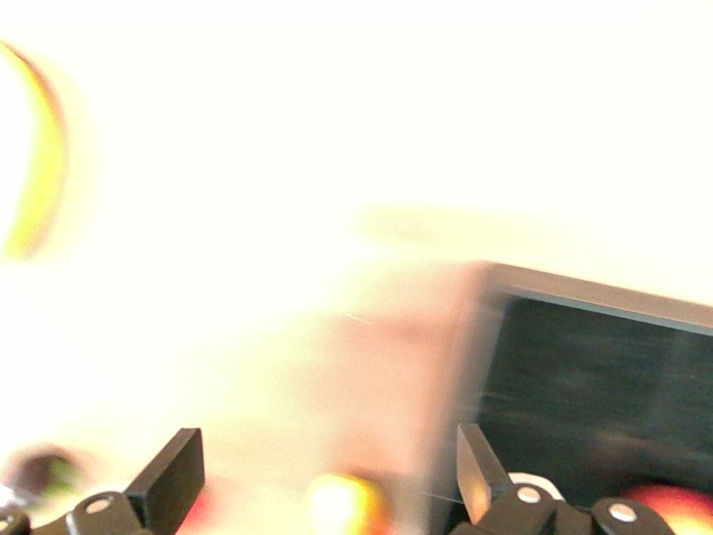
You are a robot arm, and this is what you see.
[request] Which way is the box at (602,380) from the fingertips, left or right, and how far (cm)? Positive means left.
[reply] -20.0
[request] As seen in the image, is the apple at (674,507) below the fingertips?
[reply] yes
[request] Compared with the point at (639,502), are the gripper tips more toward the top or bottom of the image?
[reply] top
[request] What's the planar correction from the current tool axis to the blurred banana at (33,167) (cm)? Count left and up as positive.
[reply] [25.8, 13.1]
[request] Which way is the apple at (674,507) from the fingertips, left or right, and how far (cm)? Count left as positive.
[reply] -24.6
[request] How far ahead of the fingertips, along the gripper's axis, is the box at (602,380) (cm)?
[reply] 16.9
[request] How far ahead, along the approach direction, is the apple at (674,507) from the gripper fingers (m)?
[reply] 0.148
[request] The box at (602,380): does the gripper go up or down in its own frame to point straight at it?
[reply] down
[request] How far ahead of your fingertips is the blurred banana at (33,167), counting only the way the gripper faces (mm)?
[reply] 199
